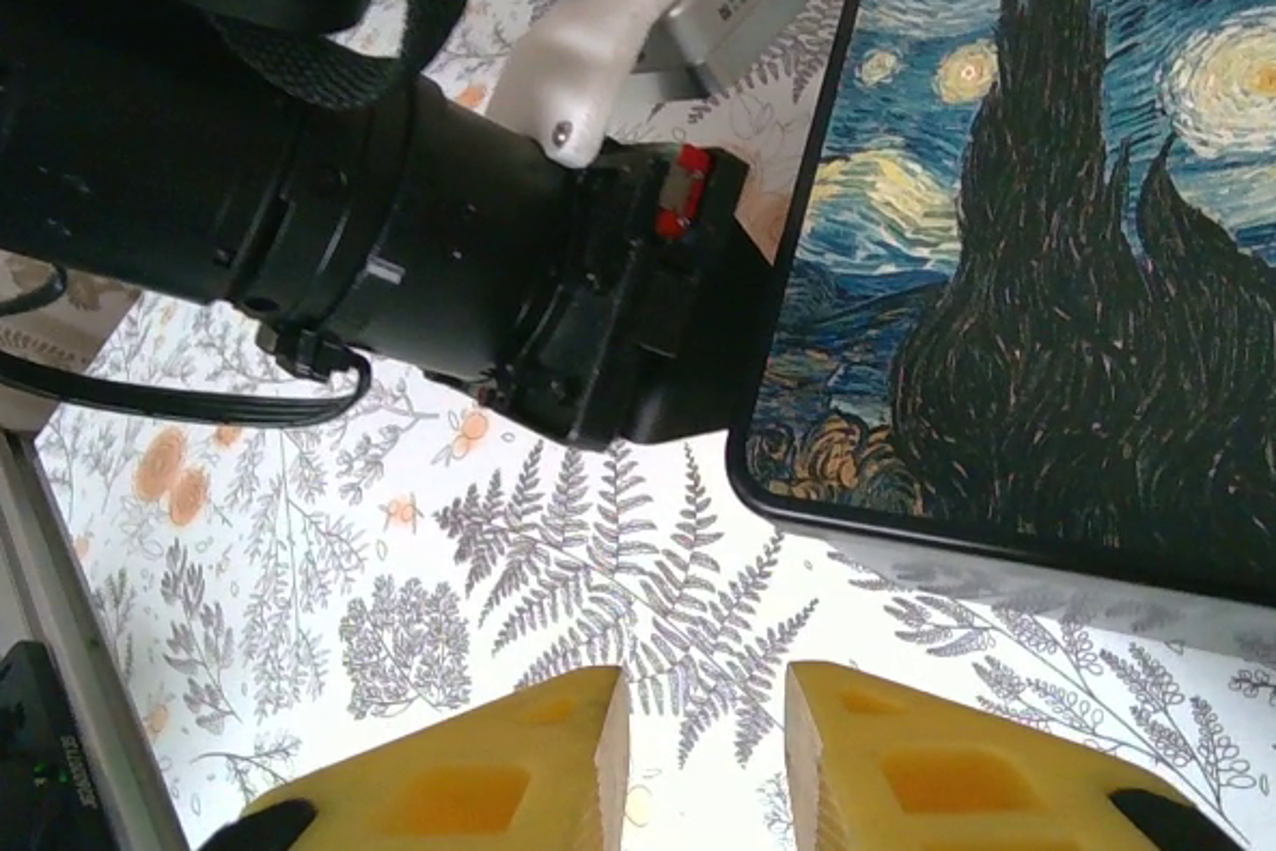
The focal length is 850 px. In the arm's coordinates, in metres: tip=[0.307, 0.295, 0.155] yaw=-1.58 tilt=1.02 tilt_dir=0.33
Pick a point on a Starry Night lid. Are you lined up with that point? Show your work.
Starry Night lid: at (1080, 322)
Where the gripper would land if it went straight down: (866, 739)
Offset right in the image: about 0.046 m
Offset up in the image: about 0.063 m
Image right, in the arm's axes = (cos(yaw), sin(yaw)) = (cos(-1.58), sin(-1.58)) = (-0.009, -1.000)
Image up, in the arm's axes = (-sin(yaw), cos(yaw)) = (1.000, -0.009)
Move = offset right * image right + offset up * image up = 0.046 * (-0.009, -1.000) + 0.063 * (1.000, -0.009) = (0.063, -0.047) m
Goal = tip + move = (0.307, 0.295) + (0.063, -0.047) = (0.370, 0.248) m
Distance to move = sqrt(0.063^2 + (-0.047)^2) = 0.079 m
Lined up (within 0.02 m)? 0.079 >= 0.02, so no
